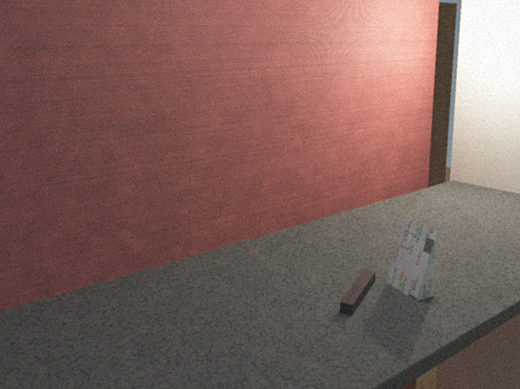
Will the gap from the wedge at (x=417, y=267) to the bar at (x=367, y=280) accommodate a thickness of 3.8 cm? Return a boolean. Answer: false
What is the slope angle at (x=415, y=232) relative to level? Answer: ~72°
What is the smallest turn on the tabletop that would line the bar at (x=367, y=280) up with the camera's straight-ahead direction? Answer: ~26°
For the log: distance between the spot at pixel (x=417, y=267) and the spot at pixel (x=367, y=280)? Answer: ~9.9 cm
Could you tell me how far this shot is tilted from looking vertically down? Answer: ~75°
